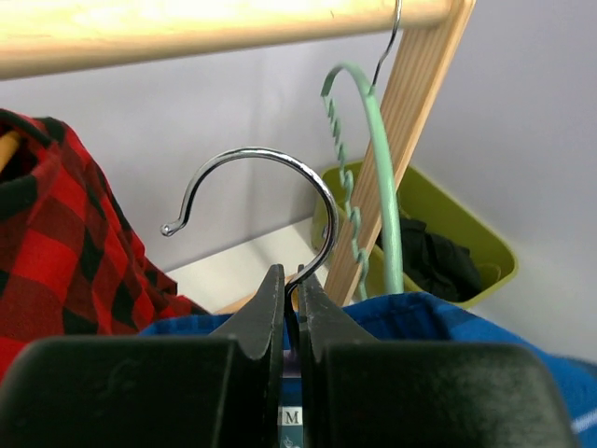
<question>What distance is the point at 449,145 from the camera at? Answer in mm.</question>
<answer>745 mm</answer>
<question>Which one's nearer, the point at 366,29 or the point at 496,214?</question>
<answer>the point at 366,29</answer>
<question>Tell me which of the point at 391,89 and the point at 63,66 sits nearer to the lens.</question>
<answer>the point at 63,66</answer>
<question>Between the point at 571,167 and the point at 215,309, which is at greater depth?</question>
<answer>the point at 215,309</answer>
